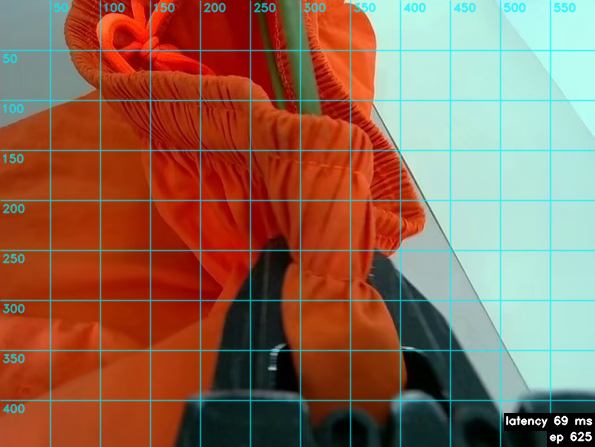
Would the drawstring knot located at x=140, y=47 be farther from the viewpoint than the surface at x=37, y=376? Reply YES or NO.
NO

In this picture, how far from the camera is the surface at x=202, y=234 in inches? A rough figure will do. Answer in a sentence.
Along the camera's viewing axis, the surface at x=202, y=234 is 5 inches out.

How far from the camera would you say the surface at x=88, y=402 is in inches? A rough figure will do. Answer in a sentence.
From the lens, the surface at x=88, y=402 is about 5 inches away.

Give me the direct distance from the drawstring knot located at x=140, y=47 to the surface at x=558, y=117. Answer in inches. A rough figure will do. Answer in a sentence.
The 3D distance between the drawstring knot located at x=140, y=47 and the surface at x=558, y=117 comes to 20 inches.

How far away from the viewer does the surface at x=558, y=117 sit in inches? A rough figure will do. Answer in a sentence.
The distance between the lens and the surface at x=558, y=117 is 18 inches.

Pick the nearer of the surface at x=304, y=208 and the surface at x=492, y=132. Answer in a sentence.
Looking at the surface at x=304, y=208 and the surface at x=492, y=132, the camera sits closer to the surface at x=304, y=208.

